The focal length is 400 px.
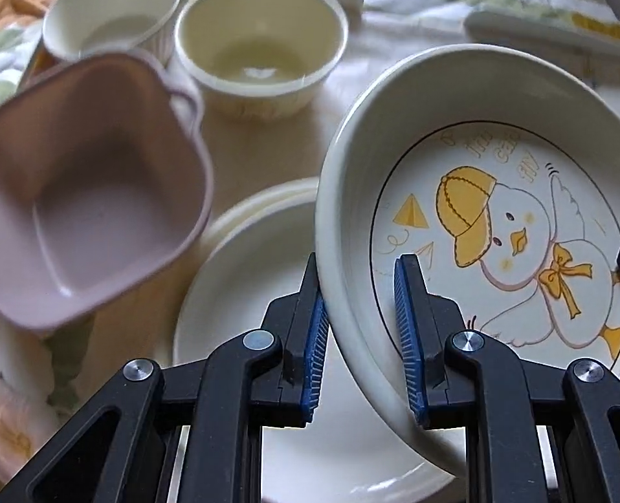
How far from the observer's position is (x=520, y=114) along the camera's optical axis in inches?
6.04

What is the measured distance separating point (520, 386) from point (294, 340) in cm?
4.8

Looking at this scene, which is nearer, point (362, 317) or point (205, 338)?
point (362, 317)

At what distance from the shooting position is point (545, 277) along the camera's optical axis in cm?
14.0

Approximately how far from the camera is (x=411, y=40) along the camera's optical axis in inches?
11.44

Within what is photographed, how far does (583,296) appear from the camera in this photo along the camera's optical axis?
138 mm

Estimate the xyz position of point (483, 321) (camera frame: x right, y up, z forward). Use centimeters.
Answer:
(6.0, -2.7, 13.1)

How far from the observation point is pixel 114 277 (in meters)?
0.220

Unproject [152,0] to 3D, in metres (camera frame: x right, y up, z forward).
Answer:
(-0.130, 0.183, 0.246)

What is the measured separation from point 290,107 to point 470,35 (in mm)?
199

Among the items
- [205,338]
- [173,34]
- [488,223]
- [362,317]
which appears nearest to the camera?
[362,317]

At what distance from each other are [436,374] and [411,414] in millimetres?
23

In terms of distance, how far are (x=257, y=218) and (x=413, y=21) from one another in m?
0.234

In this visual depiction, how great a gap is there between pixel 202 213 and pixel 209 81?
8.0 cm

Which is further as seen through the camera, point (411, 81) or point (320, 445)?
point (320, 445)

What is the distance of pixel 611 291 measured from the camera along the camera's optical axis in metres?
0.138

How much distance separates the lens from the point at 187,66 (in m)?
0.201

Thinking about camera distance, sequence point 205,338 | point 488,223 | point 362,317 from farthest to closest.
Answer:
point 205,338 → point 488,223 → point 362,317

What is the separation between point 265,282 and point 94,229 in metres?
0.117

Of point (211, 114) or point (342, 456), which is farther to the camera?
point (211, 114)

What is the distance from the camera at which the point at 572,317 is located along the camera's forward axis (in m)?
0.135

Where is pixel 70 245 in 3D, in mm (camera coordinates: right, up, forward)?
(-151, -4, 220)

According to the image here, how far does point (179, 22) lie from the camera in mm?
207
